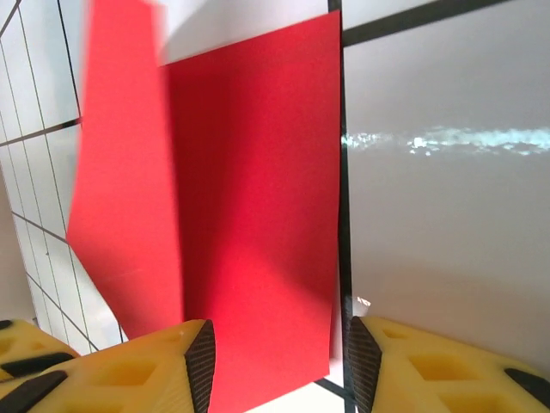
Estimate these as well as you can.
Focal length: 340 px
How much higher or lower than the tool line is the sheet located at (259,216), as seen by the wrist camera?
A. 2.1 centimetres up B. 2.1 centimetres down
A

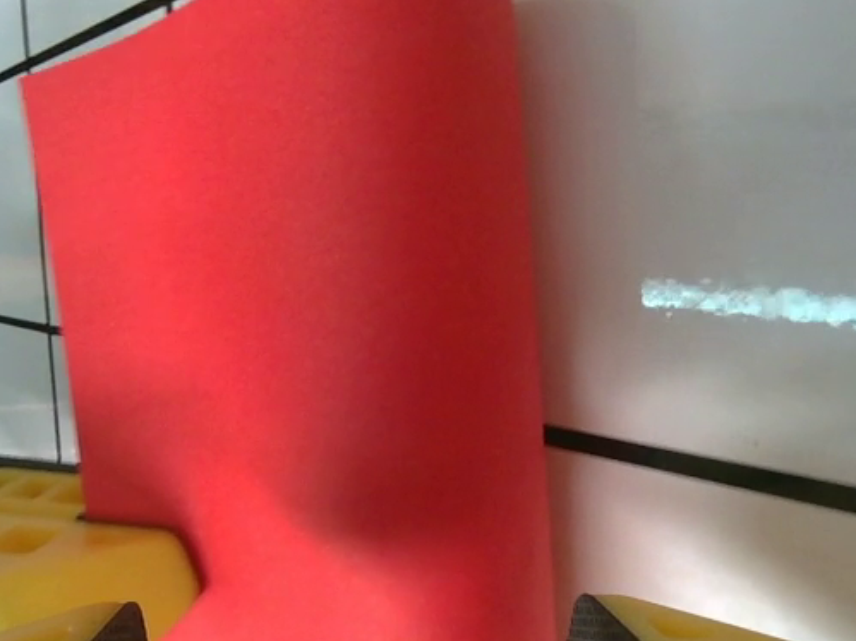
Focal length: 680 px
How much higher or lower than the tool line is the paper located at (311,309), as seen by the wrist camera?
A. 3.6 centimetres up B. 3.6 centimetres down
A

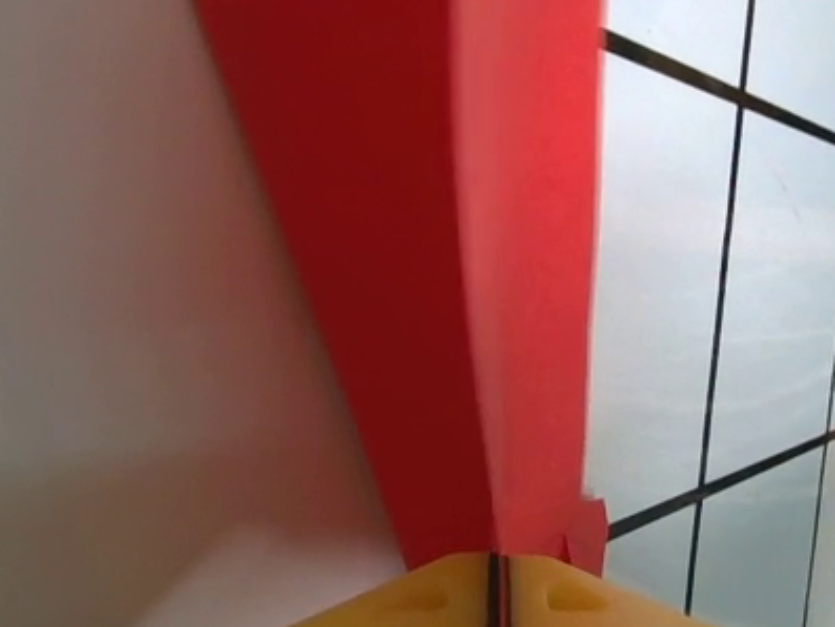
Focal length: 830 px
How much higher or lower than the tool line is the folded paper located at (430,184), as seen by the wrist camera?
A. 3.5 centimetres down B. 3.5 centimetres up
B

